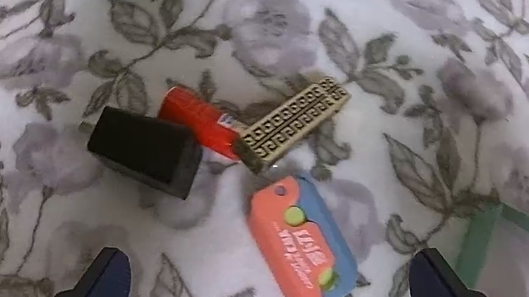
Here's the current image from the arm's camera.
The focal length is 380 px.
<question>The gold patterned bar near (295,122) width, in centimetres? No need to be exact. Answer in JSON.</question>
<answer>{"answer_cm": 2}</answer>
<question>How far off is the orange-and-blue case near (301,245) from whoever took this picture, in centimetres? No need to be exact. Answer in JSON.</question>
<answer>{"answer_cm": 19}</answer>
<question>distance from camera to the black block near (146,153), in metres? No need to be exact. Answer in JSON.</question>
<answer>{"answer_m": 0.18}</answer>
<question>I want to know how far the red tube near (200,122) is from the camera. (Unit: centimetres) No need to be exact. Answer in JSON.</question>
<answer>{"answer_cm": 20}</answer>
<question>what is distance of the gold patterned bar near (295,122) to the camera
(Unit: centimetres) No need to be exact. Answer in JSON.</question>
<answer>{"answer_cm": 20}</answer>
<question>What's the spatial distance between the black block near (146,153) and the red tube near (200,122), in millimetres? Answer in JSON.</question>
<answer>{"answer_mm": 36}</answer>
